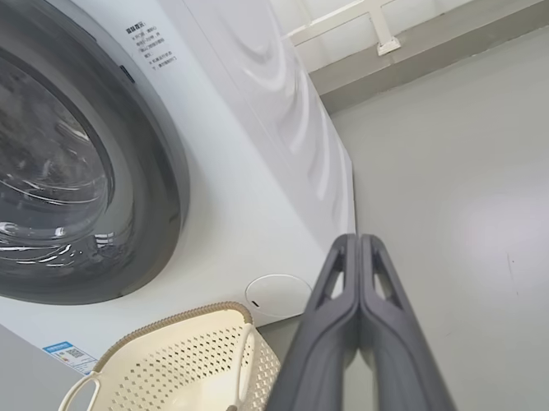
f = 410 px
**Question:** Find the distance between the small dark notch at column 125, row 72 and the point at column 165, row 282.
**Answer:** 328 mm.

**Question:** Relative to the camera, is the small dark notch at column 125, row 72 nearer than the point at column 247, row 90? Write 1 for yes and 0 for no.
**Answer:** 1

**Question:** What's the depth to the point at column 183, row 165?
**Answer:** 465 mm.

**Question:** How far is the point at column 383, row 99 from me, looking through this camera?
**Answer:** 1121 mm.

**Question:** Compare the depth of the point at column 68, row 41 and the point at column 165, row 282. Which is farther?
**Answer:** The point at column 165, row 282.

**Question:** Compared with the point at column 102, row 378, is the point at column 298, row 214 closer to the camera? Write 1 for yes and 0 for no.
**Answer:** 1

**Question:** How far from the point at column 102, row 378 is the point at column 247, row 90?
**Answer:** 466 mm.

